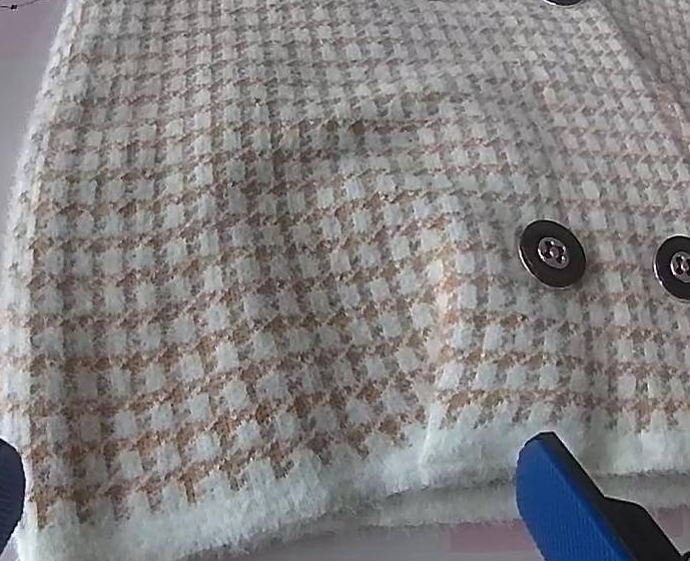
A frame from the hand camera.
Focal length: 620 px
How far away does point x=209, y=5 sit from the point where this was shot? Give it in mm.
280 millimetres.
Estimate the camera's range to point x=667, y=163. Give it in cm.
25.9 centimetres.
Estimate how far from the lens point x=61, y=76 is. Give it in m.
0.243 metres.
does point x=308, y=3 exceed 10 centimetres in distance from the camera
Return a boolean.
True
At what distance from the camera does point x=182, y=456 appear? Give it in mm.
181 millimetres.
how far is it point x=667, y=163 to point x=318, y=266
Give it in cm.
17.4 centimetres.
